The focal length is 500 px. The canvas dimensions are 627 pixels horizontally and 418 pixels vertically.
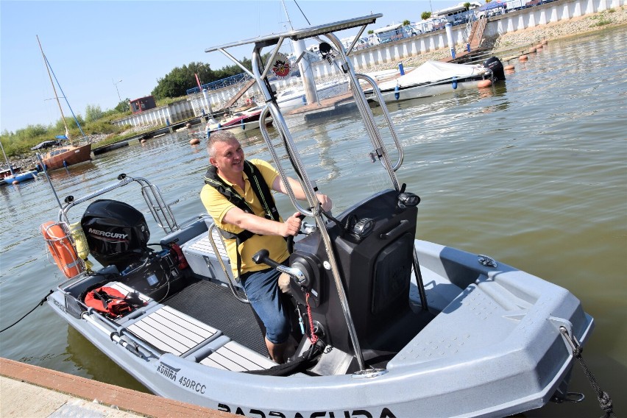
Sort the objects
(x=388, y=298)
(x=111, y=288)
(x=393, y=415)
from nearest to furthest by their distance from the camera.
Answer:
1. (x=393, y=415)
2. (x=388, y=298)
3. (x=111, y=288)

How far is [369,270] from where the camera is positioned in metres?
2.67

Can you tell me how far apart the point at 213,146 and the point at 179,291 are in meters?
2.87

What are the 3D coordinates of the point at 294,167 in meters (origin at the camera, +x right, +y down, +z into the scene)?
(-0.09, -0.21, 2.50)

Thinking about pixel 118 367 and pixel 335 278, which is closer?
pixel 335 278

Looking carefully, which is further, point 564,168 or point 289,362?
point 564,168

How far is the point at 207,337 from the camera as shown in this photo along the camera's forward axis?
397 centimetres

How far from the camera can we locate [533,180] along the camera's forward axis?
7.13 m

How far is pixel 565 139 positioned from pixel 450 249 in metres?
6.25

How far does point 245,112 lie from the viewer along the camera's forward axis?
2828 centimetres

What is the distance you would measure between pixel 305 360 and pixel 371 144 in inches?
53.1

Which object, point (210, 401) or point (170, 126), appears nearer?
point (210, 401)

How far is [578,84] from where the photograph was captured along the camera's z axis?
45.5ft

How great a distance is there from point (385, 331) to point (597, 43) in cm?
2609

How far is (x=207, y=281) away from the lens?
5555mm

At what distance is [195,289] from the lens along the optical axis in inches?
215

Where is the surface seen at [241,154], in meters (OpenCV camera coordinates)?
(-0.46, -0.35, 3.24)

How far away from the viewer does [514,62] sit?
25.8m

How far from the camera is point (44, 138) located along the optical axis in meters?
48.3

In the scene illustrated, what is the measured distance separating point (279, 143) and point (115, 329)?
15.8 m

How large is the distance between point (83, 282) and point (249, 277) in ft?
9.29

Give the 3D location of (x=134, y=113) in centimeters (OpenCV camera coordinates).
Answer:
(-2022, -1075, 5644)

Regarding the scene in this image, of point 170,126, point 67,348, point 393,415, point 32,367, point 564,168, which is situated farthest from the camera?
point 170,126
